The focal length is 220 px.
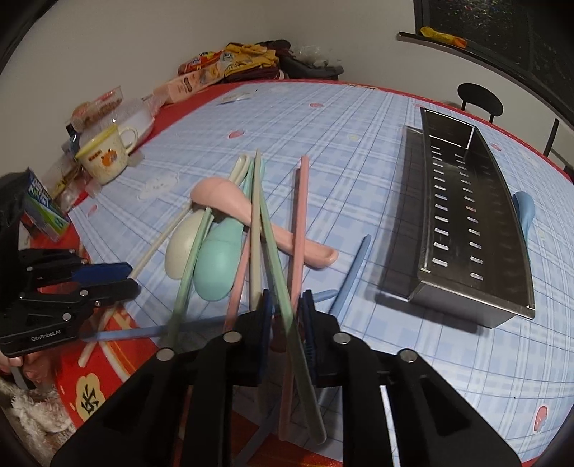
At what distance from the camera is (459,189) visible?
0.593ft

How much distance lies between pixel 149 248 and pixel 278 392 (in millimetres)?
172

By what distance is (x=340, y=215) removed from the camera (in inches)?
7.05

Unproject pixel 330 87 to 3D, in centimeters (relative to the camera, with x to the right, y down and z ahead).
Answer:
(10.5, -35.7, 42.6)

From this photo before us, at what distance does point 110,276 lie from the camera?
0.15 metres

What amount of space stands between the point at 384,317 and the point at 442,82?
128.3 cm

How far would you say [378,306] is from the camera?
128mm

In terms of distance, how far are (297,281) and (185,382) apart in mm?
90

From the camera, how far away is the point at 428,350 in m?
0.10

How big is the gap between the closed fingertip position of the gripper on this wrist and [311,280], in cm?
2.6

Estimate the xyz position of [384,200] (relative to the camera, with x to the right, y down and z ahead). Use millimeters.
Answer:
(89, -34, 183)

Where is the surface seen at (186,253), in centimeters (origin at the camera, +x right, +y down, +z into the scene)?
(-7.8, 1.1, 16.1)

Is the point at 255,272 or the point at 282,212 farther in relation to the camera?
the point at 282,212

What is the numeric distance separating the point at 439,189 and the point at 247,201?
19.0 centimetres

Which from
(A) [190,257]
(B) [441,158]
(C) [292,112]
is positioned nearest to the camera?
(A) [190,257]

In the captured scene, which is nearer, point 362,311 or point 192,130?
point 362,311

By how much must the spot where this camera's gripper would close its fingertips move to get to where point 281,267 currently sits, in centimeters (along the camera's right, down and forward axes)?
(-0.4, -1.9, 0.7)

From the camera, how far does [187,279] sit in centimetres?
14.6

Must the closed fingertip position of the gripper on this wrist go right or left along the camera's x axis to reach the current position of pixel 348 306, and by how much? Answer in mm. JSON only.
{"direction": "right", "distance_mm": 39}

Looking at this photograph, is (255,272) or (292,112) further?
(292,112)

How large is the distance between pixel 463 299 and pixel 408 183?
0.14m

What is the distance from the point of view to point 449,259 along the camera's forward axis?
5.42 inches

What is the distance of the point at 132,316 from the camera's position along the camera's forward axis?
5.65 inches

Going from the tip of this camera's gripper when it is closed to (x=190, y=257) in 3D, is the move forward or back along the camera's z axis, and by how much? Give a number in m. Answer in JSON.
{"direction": "forward", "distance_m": 0.025}

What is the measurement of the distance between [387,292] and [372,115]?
0.987 feet

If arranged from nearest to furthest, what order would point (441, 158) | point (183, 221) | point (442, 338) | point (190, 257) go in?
1. point (442, 338)
2. point (190, 257)
3. point (183, 221)
4. point (441, 158)
